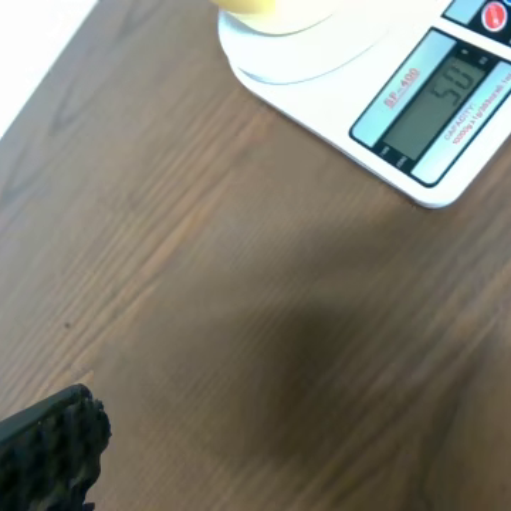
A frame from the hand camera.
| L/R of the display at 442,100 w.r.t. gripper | Right |
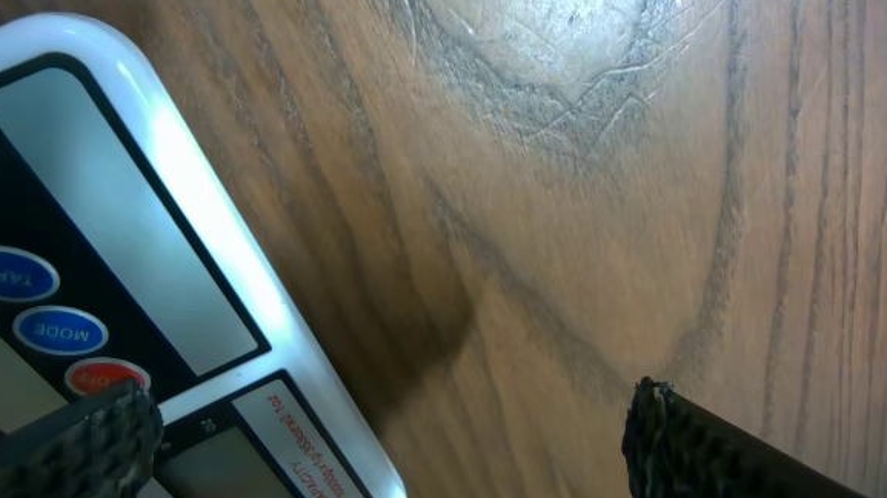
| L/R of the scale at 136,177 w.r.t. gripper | Left |
